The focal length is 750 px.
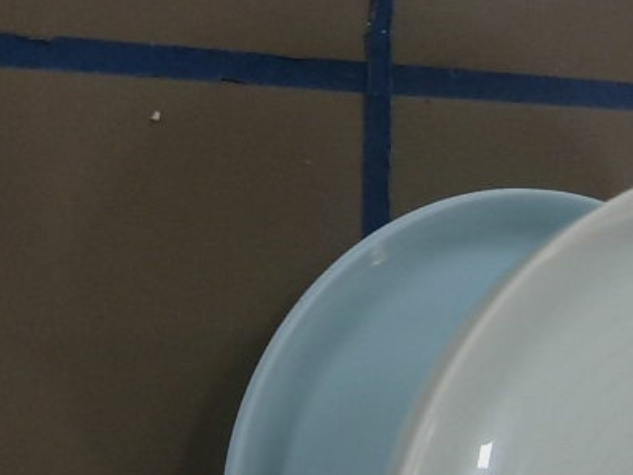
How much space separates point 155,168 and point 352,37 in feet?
0.235

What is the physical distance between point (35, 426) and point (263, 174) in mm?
95

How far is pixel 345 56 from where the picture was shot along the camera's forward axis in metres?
0.226

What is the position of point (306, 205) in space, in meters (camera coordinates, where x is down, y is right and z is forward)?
(-0.010, -0.003, 0.225)

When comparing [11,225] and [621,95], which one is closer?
[11,225]

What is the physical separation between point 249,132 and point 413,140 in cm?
5.2

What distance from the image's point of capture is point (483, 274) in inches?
9.01

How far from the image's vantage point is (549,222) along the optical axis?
22.6 centimetres

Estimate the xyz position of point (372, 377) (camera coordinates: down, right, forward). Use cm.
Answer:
(4.2, 1.7, 22.4)

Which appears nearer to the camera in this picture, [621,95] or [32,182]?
[32,182]

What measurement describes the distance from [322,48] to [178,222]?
0.068 metres

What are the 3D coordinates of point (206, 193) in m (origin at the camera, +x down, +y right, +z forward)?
(-0.013, -0.032, 0.217)

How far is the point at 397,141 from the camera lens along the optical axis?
0.762 feet

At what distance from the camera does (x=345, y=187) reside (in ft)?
0.748

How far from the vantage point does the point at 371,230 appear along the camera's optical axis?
0.230 metres

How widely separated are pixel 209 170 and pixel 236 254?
0.026 meters

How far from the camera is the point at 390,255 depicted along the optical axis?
0.717 ft

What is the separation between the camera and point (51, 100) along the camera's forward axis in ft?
0.673

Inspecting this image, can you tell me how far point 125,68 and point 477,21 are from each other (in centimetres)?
11.1

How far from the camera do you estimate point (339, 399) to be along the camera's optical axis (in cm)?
22.1
